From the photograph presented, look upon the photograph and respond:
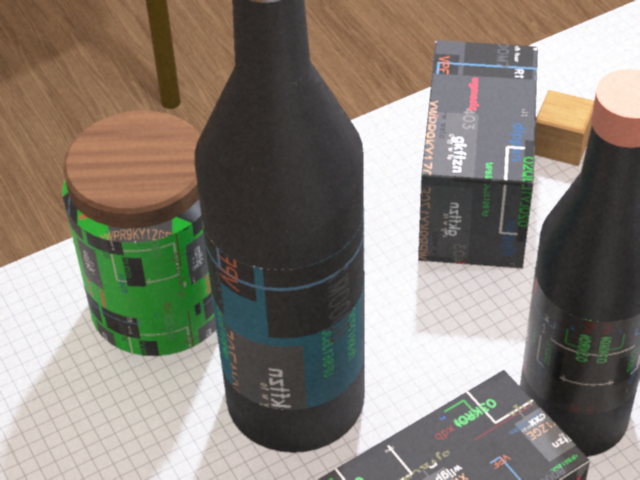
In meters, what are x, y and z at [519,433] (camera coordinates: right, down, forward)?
(0.093, 0.090, 0.662)

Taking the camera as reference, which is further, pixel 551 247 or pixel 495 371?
pixel 495 371

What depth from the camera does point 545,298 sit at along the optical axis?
67.0 cm

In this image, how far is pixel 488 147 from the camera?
31.23 inches

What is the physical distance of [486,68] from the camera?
2.744 feet

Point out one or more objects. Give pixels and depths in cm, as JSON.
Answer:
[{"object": "box", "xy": [478, 154], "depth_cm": 79.0}, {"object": "block", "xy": [563, 127], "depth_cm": 86.4}]

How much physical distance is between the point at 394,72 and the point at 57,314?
1.29 m

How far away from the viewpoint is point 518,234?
0.81 m

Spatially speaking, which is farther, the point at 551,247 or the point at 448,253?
the point at 448,253

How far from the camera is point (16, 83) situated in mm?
2054

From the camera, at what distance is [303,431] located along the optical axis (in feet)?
2.42

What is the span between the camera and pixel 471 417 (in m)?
0.67

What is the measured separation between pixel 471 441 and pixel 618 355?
0.08 meters

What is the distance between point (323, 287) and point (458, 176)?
0.510 feet

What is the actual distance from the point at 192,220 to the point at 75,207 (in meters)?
0.06

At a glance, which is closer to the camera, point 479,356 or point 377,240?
point 479,356

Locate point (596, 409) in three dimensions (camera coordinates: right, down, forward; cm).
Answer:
(13.8, 8.5, 71.1)

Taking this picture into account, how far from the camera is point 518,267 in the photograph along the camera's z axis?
2.718ft
